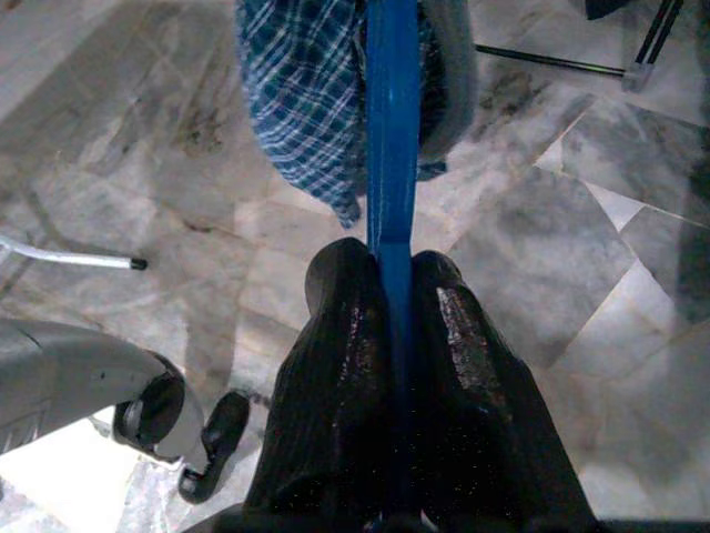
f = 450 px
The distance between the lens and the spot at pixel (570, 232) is 36.4 in.
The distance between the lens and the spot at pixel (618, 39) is 47.0 in.
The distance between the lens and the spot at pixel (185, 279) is 36.6 in.
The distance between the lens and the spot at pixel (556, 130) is 41.7 in.
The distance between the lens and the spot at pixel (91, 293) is 36.7 in.
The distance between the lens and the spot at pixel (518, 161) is 40.2 in.
